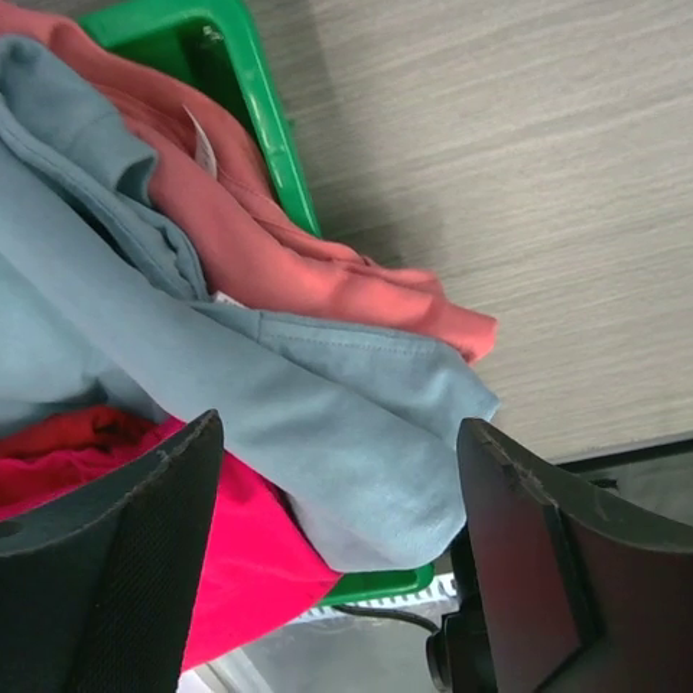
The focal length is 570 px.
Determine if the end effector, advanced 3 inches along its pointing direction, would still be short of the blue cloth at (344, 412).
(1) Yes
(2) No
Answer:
2
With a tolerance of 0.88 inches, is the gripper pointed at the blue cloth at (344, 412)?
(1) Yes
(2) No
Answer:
2
